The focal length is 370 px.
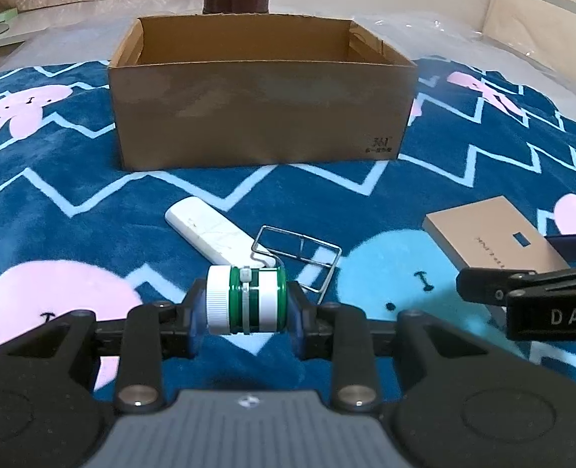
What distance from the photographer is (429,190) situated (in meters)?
0.411

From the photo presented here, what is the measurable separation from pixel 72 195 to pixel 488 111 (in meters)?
0.677

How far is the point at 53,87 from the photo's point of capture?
0.530 meters

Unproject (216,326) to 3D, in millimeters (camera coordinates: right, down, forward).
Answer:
(-26, 35, 134)

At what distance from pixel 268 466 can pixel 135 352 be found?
1.68 inches

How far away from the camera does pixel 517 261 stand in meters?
0.200

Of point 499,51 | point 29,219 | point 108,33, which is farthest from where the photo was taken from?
point 499,51

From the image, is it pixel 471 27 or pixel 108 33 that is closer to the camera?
pixel 108 33

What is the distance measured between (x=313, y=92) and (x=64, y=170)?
0.287 m

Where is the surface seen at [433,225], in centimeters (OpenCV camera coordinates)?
(8.9, -0.4, 21.7)

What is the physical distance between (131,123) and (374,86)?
260mm

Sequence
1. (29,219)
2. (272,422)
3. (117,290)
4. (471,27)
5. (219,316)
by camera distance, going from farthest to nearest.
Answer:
1. (471,27)
2. (29,219)
3. (117,290)
4. (219,316)
5. (272,422)

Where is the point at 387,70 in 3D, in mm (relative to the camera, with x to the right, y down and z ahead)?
(111, -172, 363)

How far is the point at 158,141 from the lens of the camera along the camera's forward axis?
36.4 centimetres

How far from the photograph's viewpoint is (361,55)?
0.489 metres

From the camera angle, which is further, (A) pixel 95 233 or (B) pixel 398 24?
(B) pixel 398 24

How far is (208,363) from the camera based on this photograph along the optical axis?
0.232 m

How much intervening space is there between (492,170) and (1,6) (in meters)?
2.386

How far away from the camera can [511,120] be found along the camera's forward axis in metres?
0.596

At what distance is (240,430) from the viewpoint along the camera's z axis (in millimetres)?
56

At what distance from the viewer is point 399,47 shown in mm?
909

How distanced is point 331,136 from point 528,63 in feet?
4.192

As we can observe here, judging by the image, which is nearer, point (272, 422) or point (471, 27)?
point (272, 422)
